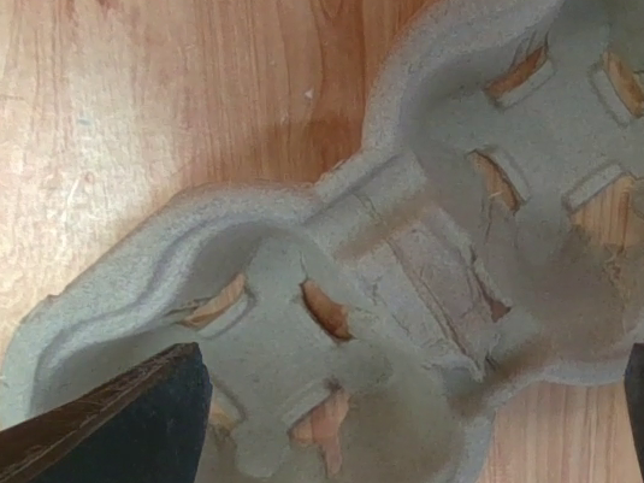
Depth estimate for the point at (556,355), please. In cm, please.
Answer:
18.8 cm
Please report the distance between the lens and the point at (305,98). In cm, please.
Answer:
21.4 cm
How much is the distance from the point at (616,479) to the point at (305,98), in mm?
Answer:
160 mm
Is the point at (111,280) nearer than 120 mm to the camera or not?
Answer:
No
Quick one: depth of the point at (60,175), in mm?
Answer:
218 mm
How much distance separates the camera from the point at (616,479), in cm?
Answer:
24.6 cm
